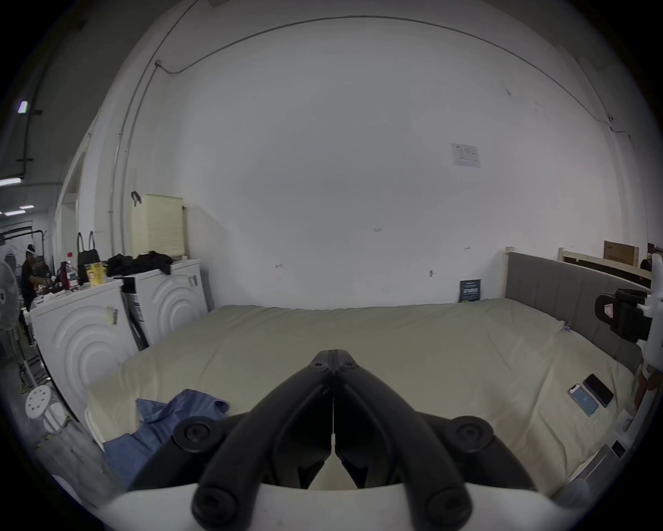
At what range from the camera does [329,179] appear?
45.07 inches

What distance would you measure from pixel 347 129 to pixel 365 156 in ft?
0.767

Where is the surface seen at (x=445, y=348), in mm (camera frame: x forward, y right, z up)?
(630, 437, -317)

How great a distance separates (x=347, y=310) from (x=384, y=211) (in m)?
0.636

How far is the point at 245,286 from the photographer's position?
1.330 m

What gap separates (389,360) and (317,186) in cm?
103.3

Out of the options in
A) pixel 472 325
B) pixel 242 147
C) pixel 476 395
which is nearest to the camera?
pixel 476 395

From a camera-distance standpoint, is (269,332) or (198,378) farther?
(269,332)

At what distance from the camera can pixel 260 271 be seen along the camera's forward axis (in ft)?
4.255

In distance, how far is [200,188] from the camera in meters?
1.257

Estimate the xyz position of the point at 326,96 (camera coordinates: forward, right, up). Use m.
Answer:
(1.036, -0.035, 1.188)

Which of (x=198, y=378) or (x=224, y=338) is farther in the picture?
(x=224, y=338)

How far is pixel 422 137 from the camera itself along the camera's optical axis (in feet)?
3.344

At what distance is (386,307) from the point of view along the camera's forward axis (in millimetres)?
1128

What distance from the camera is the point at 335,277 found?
4.054 ft

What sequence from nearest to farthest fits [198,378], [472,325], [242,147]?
1. [198,378]
2. [472,325]
3. [242,147]

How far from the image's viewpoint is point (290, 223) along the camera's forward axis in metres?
1.218

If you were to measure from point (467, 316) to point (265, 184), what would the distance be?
145.1 cm

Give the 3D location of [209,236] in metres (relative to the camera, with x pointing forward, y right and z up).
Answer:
(1.310, -0.942, 0.225)

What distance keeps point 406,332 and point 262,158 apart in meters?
1.363

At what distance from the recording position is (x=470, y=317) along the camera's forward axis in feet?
2.728

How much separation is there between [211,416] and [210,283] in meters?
1.249

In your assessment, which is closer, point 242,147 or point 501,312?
point 501,312
